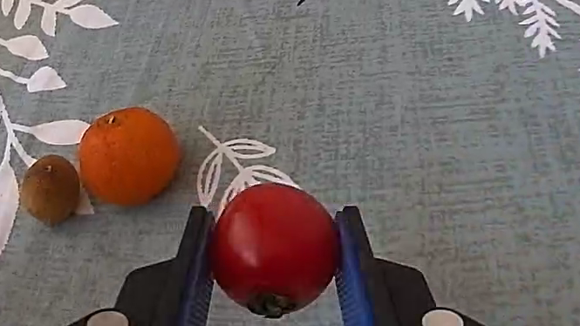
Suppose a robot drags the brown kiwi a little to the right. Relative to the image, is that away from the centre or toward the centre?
Toward the centre.
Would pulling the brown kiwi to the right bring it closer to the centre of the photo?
Yes.
